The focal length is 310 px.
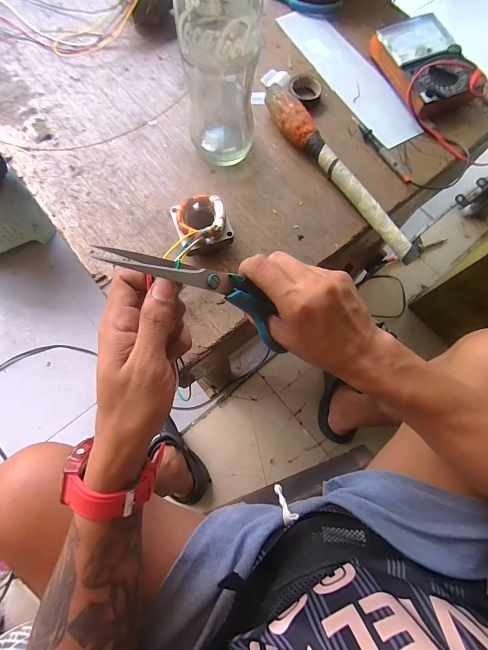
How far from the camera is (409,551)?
13.85 inches

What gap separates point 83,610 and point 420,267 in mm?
1039

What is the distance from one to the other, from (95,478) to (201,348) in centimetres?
16.1

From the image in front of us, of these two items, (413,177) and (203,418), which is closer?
(413,177)

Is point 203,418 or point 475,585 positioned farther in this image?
point 203,418

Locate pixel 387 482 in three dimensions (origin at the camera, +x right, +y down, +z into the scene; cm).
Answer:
(18.8, 20.7, 39.9)

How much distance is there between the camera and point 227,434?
0.776 meters

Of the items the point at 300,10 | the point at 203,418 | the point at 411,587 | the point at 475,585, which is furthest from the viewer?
the point at 203,418

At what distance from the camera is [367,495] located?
41.1 cm

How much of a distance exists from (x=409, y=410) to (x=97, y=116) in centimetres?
52.8

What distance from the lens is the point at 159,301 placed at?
0.704 feet

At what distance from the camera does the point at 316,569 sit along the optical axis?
12.43 inches

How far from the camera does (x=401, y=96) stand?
0.441m

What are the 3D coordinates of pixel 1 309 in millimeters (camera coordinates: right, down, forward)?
(-805, -52, 1024)

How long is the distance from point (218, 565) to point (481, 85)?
2.372 feet

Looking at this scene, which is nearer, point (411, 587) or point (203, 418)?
point (411, 587)

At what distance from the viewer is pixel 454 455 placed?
28.1 cm

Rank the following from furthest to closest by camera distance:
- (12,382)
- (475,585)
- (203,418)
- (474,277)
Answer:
(12,382), (203,418), (474,277), (475,585)

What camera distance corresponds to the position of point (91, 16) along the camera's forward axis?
1.560ft

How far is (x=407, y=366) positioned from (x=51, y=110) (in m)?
0.549

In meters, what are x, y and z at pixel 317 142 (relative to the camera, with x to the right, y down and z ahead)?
(0.095, -0.236, 0.397)

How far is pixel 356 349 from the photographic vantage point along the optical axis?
25.5 cm

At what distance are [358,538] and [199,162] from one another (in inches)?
20.04
